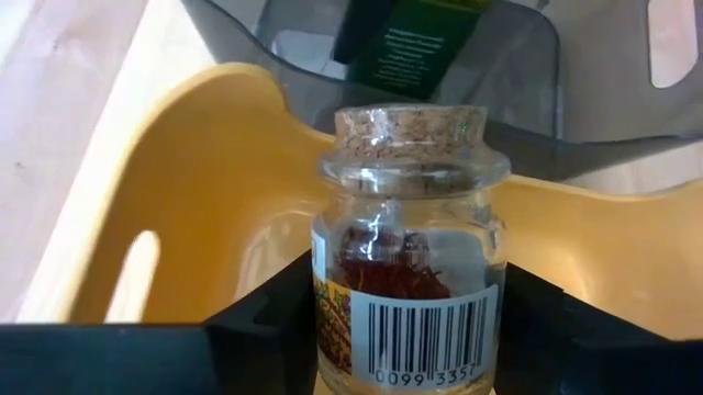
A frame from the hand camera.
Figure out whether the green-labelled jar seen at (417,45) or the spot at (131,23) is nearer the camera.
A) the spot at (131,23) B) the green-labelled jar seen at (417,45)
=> B) the green-labelled jar seen at (417,45)
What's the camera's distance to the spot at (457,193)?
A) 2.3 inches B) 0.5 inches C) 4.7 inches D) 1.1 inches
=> A) 2.3 inches
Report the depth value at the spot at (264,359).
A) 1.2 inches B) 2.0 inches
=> B) 2.0 inches
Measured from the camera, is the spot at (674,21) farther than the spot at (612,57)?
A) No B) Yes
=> A) No
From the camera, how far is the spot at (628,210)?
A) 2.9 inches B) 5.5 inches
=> B) 5.5 inches
